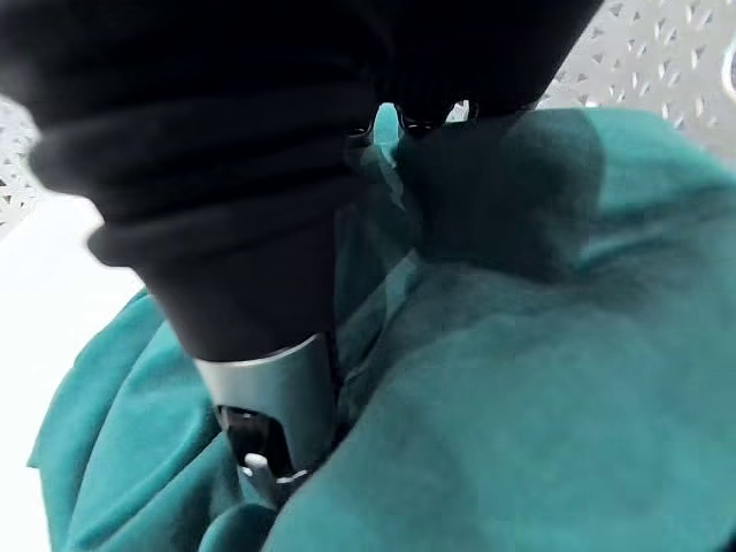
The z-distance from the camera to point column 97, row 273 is 0.22 metres.
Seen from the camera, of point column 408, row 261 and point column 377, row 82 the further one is point column 408, row 261.
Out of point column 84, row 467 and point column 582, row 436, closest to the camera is point column 582, row 436.
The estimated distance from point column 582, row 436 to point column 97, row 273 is 0.26 metres.
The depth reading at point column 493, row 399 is 0.07 metres.
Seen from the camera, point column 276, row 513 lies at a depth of 0.07 metres.
